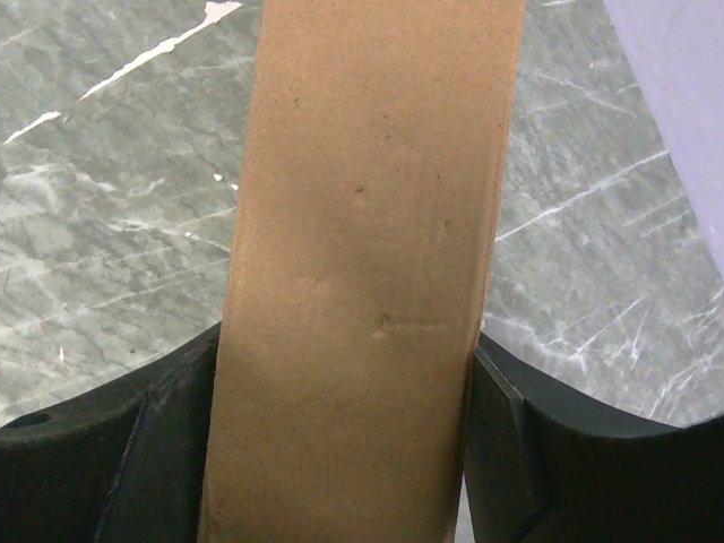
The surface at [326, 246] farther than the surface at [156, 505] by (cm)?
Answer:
approx. 2.1 centimeters
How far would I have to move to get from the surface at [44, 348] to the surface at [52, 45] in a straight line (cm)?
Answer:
approx. 14.8 centimeters
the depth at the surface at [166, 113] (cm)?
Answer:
approx. 26.0 centimeters
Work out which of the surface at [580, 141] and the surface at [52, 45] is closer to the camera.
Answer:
the surface at [52, 45]
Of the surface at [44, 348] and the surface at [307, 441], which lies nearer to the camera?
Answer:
the surface at [307, 441]
